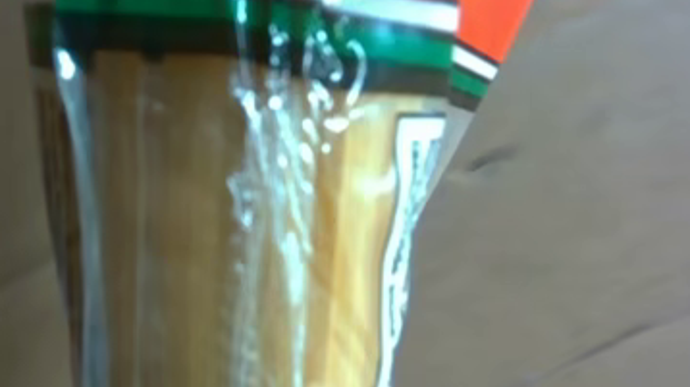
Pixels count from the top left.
- the spot at pixel 486,355 camera depth: 24.2 cm.
- estimated depth of the spot at pixel 527,376: 25.0 cm.
- estimated depth of the spot at pixel 548,251: 22.5 cm.
- camera-to-spot at pixel 611,151 distance: 21.1 cm.
- camera-to-spot at pixel 575,104 distance: 20.1 cm.
- distance from camera to the spot at pixel 515,241: 22.1 cm.
- est. distance the spot at pixel 611,151 to the spot at pixel 527,376: 9.2 cm.
- the spot at pixel 486,355 distance from the spot at pixel 548,251: 4.7 cm.
